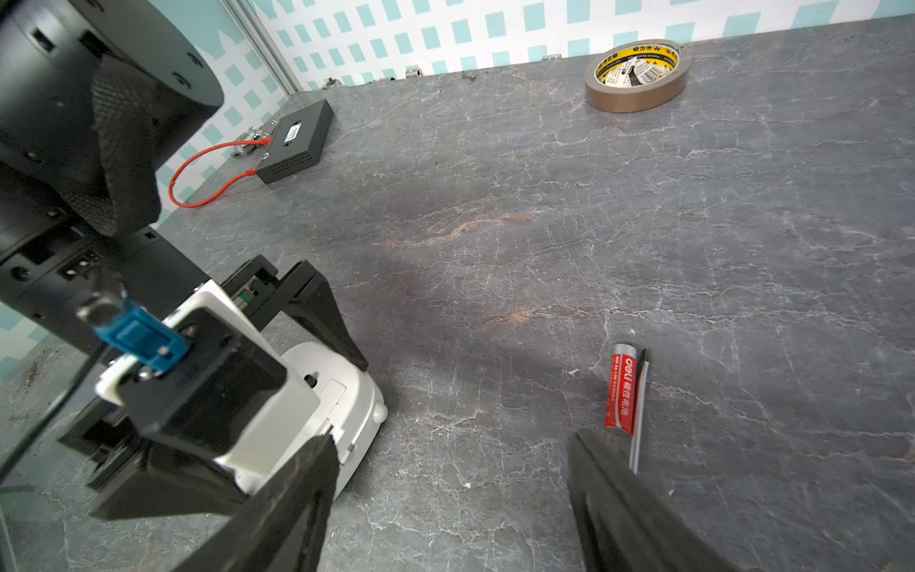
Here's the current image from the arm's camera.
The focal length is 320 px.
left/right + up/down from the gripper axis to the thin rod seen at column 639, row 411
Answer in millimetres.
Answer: Move 110 mm right and 62 mm down.
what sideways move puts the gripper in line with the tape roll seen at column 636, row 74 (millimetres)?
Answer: Best guess: 200 mm right.
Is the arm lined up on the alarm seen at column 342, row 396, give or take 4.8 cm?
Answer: No.
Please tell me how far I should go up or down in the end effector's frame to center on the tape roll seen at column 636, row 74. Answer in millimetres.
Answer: Move 117 mm up.
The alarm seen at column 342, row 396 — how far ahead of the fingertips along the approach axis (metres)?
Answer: About 0.098 m along the axis.
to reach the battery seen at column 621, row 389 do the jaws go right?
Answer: Yes.
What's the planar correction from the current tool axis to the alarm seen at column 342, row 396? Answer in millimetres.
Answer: The in-plane displacement from the gripper axis to the alarm seen at column 342, row 396 amounts to 75 mm left and 77 mm down.
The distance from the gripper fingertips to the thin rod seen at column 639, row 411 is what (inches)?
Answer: 5.7 in, roughly.
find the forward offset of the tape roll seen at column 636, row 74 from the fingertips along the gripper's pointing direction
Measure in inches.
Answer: The tape roll seen at column 636, row 74 is 13.6 in ahead.
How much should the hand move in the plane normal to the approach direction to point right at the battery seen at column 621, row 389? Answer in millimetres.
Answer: It's 100 mm right and 52 mm down in the gripper's frame.
